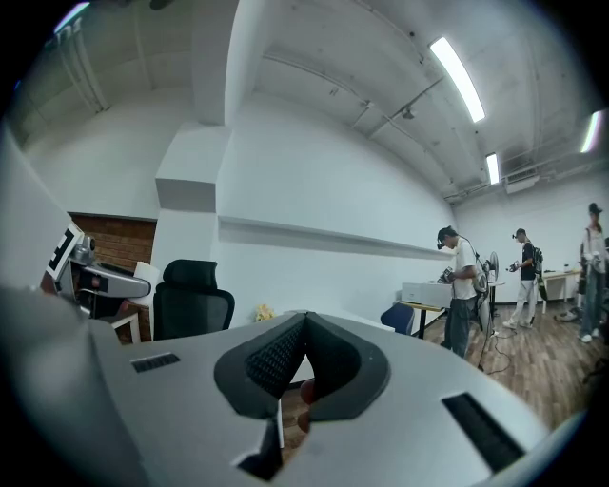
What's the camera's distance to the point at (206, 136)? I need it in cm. 72.5 cm.
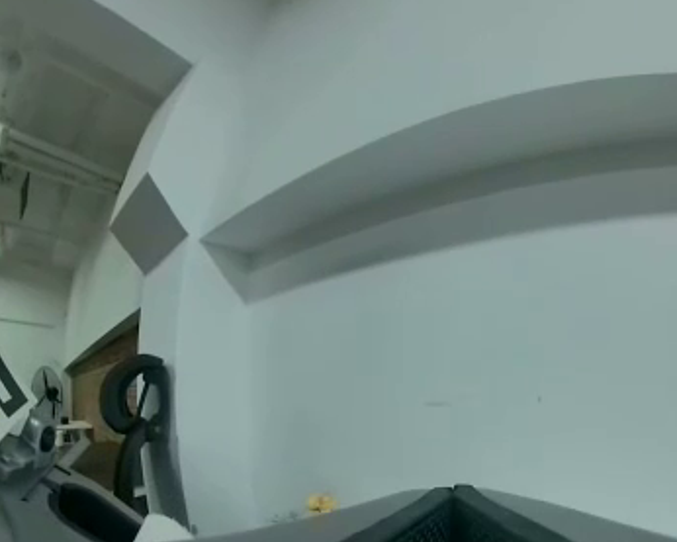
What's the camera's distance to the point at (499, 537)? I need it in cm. 5.2 cm.
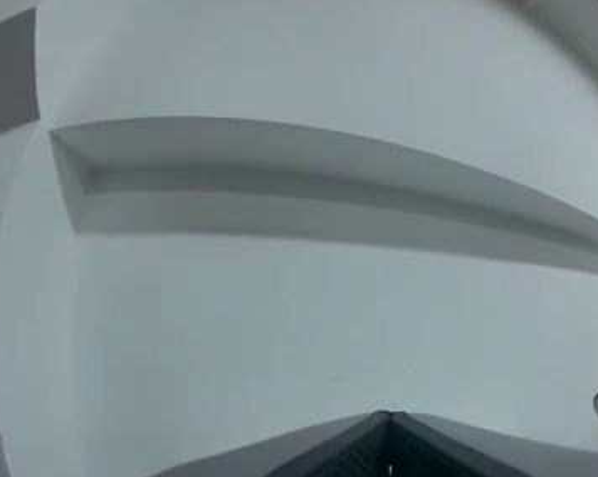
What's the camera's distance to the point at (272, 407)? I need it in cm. 43.0 cm.
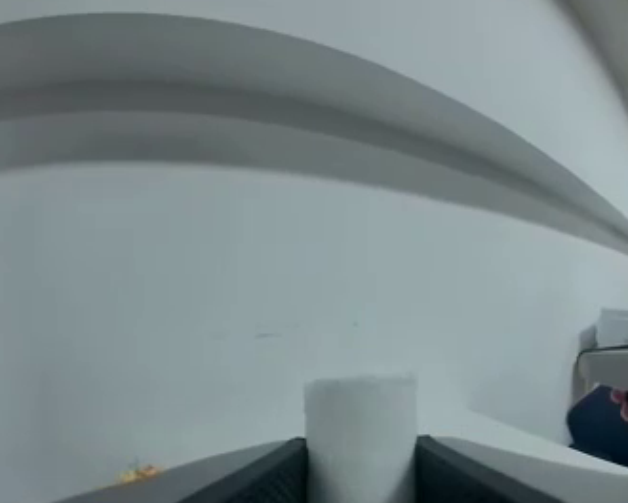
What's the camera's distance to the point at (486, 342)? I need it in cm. 68.9 cm.
